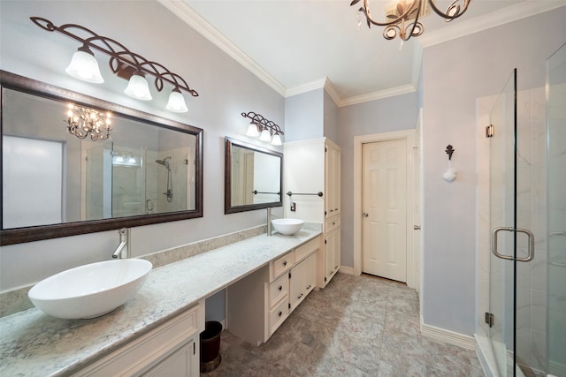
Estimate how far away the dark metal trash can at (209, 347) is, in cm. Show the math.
Opposite edges: (211, 320), (209, 372)
Physical size ≈ 37.5 cm
Size in the image = sqrt((211 - 209)^2 + (372 - 320)^2) = 52 px
Focal length ≈ 200 px
Depth = focal length * physical size / size in the image = 200 * 37.5 / 52 = 144.2 cm
